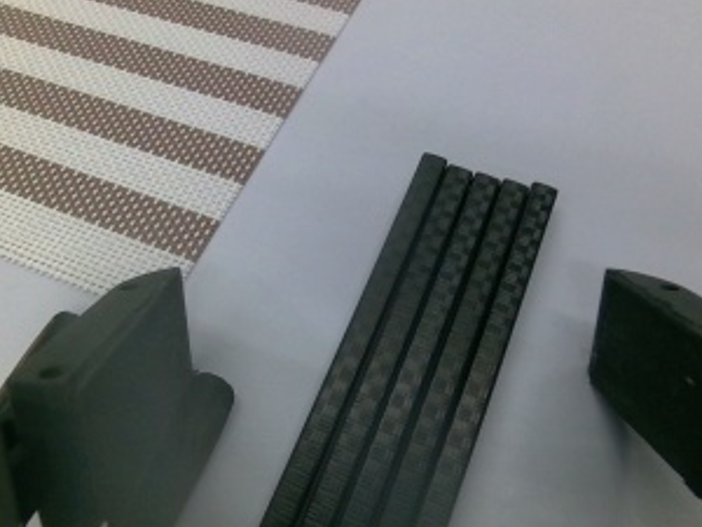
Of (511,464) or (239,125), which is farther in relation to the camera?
(239,125)

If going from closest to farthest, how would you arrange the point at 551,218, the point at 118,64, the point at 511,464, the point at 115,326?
the point at 115,326 < the point at 511,464 < the point at 551,218 < the point at 118,64

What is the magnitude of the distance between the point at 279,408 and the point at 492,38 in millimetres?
119

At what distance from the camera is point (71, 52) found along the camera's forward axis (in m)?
0.14

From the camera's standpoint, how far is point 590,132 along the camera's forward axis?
0.427 ft

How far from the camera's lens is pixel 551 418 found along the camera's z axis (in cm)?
9.6

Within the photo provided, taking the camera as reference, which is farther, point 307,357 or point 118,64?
point 118,64

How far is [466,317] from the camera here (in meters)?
0.10

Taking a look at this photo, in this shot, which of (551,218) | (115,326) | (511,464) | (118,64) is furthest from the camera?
(118,64)

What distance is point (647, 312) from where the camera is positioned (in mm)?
73

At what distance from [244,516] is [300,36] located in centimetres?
12.4

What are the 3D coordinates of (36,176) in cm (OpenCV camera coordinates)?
(-7.6, -2.1, 12.2)

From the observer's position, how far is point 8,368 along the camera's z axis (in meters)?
0.10

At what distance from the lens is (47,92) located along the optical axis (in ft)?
0.44

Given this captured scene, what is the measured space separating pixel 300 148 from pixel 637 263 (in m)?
0.08

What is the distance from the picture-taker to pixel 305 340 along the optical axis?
10.3 cm

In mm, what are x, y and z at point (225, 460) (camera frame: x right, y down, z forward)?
(-23, 36, 92)

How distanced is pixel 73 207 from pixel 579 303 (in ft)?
0.38

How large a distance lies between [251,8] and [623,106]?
110 mm

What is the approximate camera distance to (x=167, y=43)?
0.14m

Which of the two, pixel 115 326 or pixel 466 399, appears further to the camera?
pixel 466 399

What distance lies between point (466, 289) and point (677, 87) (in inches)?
3.60

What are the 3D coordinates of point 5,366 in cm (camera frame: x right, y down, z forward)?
(-6.9, 2.1, 10.0)
